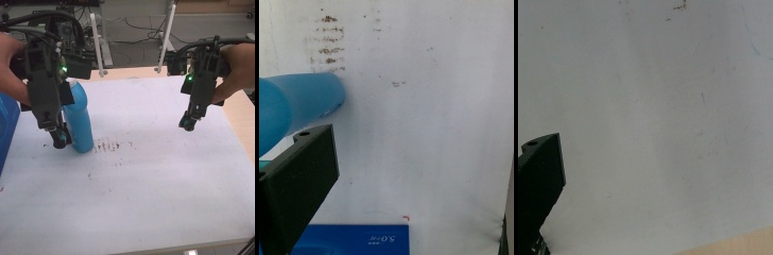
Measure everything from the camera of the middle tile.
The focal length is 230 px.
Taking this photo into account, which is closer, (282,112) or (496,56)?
(282,112)

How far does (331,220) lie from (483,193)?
0.713 ft

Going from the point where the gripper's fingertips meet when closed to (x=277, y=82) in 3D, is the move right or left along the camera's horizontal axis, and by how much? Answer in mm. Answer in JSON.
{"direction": "left", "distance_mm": 105}

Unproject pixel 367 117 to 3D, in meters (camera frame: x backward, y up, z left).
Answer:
(-0.297, 0.013, 0.022)

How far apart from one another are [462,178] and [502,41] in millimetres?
185

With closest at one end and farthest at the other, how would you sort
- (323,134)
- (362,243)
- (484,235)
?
1. (323,134)
2. (362,243)
3. (484,235)

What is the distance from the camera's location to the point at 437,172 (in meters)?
0.309

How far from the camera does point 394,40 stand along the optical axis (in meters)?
0.272

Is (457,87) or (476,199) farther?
(476,199)

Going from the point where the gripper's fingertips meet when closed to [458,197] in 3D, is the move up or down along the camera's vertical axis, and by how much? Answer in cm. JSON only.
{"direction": "down", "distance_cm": 9.2}

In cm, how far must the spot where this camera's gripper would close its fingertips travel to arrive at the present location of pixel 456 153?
20.3

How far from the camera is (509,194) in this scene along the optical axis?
96.5 centimetres

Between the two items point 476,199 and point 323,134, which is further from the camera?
point 476,199

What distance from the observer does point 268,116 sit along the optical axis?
0.472ft

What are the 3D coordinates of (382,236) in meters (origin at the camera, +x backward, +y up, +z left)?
(-0.308, -0.144, 0.004)

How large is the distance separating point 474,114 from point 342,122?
0.551ft

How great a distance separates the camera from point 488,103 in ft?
0.920

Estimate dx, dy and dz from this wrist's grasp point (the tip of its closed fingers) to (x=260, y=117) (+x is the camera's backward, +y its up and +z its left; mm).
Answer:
(-31, 13, 97)

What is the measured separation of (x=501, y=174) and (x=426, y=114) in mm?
139

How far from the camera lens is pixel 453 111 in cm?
28.6

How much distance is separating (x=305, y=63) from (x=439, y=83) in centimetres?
16.1

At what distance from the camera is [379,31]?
0.271m

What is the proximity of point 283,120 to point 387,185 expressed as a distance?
19.7 cm

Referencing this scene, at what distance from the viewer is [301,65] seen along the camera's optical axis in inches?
11.32

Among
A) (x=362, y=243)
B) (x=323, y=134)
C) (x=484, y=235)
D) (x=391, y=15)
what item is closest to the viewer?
(x=323, y=134)

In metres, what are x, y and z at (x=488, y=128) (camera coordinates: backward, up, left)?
(-0.288, -0.002, -0.134)

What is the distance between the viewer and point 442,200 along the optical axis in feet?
1.046
